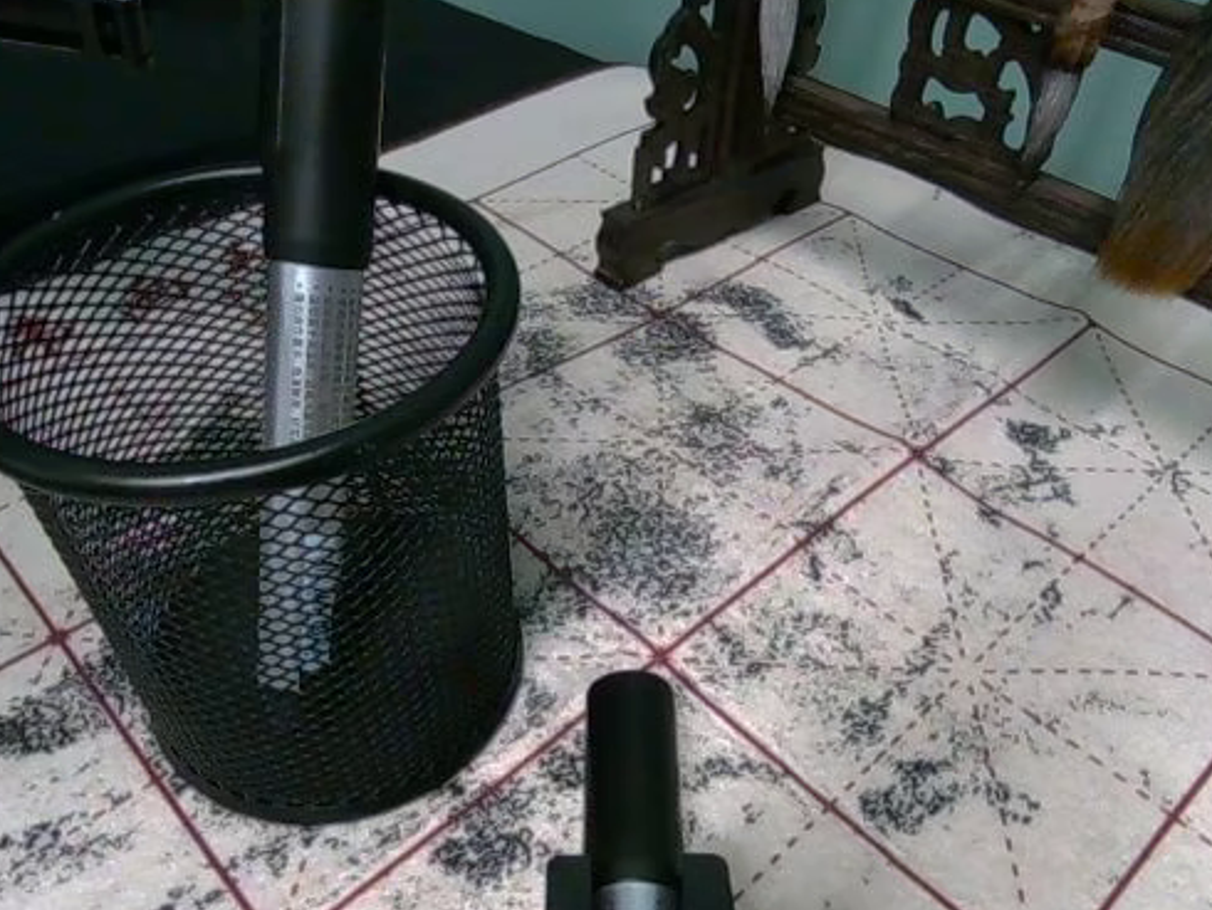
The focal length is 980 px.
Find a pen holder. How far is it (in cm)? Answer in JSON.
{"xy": [340, 629], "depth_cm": 15.8}
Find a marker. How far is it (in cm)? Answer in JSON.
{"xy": [631, 767], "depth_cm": 16.8}
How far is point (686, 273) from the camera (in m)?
0.334
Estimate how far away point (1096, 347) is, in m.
0.308
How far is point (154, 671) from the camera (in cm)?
16.4
